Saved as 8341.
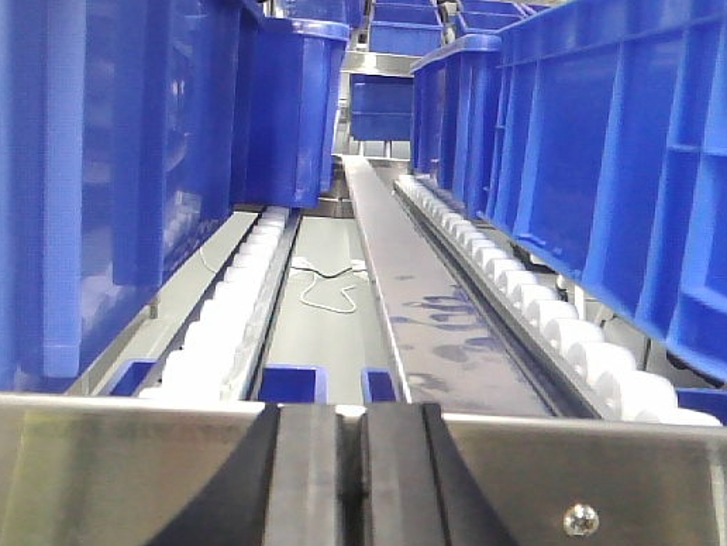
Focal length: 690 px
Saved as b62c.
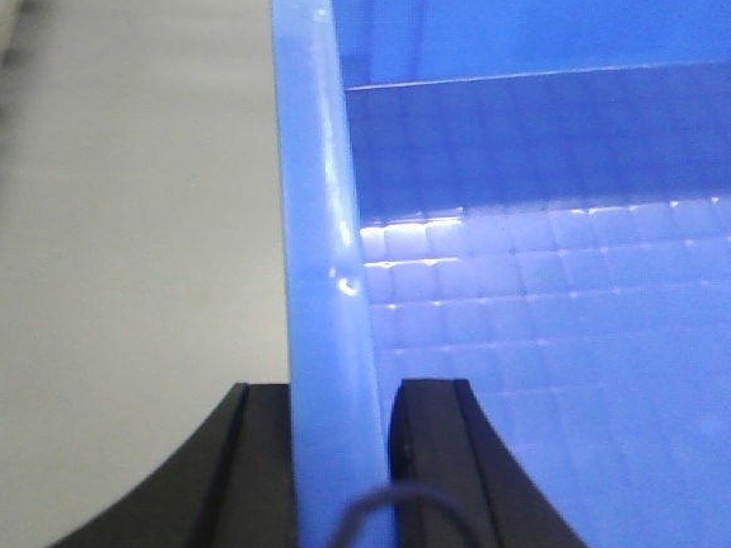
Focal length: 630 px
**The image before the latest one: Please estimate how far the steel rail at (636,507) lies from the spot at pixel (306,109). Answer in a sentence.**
It comes to 53.9 centimetres.

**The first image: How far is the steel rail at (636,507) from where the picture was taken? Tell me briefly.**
About 19.5 centimetres.

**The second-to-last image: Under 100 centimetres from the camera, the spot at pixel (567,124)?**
Yes.

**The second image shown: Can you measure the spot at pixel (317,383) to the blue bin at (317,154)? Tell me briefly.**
~5.2 centimetres

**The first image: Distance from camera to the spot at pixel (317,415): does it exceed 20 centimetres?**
No.

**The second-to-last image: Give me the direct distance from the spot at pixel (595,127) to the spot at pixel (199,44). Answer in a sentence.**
The distance is about 22.5 centimetres.

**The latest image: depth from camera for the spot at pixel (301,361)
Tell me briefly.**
10.5 centimetres, roughly.

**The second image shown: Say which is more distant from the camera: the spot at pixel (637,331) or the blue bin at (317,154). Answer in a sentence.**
My answer is the spot at pixel (637,331).

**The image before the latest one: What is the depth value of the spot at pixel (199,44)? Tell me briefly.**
Approximately 37.5 centimetres.

